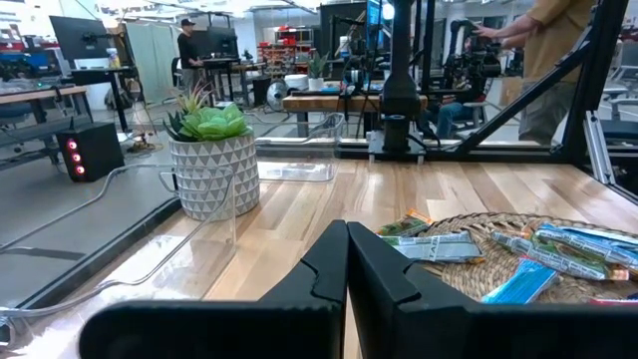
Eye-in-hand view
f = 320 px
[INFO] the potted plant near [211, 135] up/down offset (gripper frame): down by 1.5 in
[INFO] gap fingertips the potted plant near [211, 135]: 15.9 in
